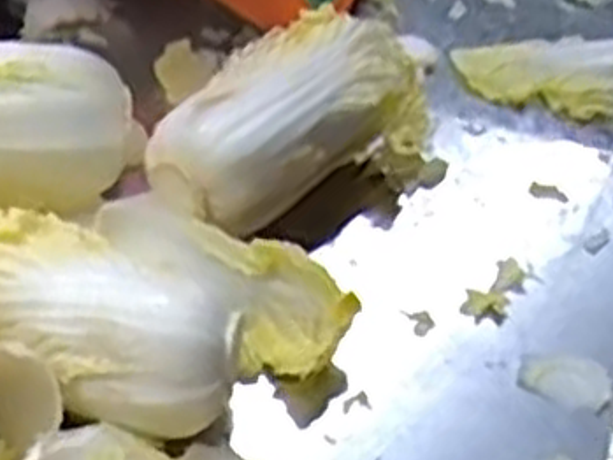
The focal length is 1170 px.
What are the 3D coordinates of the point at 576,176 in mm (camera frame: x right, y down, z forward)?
(141, -28, 622)

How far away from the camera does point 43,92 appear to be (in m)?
0.518

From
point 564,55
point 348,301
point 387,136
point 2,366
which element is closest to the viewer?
point 2,366

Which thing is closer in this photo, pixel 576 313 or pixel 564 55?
pixel 576 313

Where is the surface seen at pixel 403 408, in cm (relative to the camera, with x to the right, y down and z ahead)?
(4.2, 7.8, 51.6)

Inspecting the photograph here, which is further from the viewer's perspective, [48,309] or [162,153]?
[162,153]

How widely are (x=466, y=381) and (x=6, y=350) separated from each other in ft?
0.685

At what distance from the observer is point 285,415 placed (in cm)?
52.9

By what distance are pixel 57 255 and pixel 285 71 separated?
150 mm

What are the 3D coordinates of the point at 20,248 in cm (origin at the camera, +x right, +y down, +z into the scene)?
(-11.6, 0.7, 46.9)

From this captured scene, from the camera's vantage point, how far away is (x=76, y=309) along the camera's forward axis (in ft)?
1.482

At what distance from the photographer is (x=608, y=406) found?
528 mm

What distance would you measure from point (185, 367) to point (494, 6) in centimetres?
35.0

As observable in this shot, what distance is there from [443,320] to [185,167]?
0.142 metres

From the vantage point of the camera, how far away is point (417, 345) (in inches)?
21.47

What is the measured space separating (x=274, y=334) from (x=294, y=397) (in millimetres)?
31

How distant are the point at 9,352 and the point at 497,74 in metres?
0.332

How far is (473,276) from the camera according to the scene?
57.1 cm

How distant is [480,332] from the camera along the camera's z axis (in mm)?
553

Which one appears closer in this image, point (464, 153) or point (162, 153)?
point (162, 153)

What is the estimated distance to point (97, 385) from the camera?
0.451 m

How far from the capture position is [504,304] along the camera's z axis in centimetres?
56.2

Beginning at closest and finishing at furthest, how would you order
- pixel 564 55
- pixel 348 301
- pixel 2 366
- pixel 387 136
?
pixel 2 366
pixel 348 301
pixel 387 136
pixel 564 55
